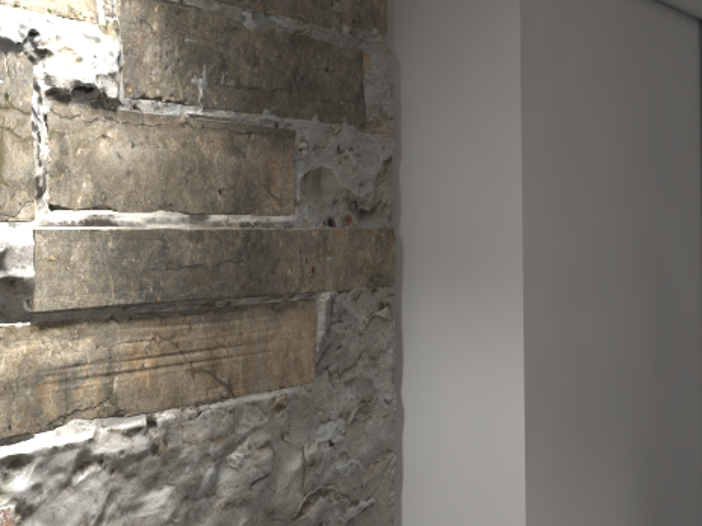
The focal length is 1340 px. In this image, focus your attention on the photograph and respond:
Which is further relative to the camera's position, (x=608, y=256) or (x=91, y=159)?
(x=608, y=256)

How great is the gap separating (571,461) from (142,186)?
1.35 metres

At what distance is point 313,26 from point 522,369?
0.83 meters

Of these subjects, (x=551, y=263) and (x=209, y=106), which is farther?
(x=551, y=263)

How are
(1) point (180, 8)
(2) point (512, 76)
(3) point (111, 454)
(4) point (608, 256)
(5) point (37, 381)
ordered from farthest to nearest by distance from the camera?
(4) point (608, 256) → (2) point (512, 76) → (1) point (180, 8) → (3) point (111, 454) → (5) point (37, 381)

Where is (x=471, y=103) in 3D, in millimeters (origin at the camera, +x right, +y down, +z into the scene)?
(252, -338, 2877)

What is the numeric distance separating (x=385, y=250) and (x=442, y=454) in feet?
1.50

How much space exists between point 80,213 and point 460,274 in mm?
1088

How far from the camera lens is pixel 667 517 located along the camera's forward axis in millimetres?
3709

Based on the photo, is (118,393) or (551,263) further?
(551,263)

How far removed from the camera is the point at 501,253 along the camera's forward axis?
9.36ft

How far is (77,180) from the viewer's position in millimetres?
2020

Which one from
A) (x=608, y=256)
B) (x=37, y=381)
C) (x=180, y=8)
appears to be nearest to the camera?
(x=37, y=381)

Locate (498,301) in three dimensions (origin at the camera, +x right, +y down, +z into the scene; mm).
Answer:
(304, 79, 2860)

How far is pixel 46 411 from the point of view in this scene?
1.96 m

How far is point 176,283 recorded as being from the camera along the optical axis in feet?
7.31

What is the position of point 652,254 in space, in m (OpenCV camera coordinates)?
(0.78, -0.02, 3.61)

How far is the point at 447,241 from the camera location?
2913mm

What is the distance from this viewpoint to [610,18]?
332 cm

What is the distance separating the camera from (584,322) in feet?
10.3

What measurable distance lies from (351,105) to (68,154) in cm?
90

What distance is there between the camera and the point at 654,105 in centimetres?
362

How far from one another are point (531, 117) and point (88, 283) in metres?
1.20
